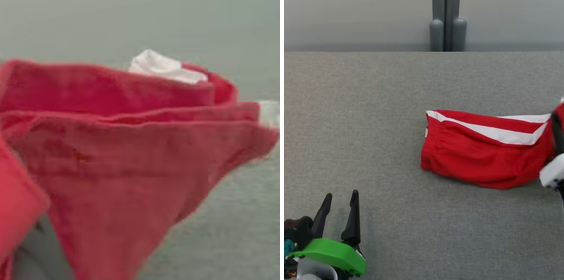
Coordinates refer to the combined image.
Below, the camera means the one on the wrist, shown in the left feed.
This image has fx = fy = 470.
How far away from the viewer does the point at 10,36 sit (cm)? Roughly is fine. Just the number.
=> 61
Is the point at 228,265 more distant from the camera than 49 cm? (Y/N)
=> N
The point at 239,59 or the point at 189,251: which one is nearer the camera?
=> point at 189,251
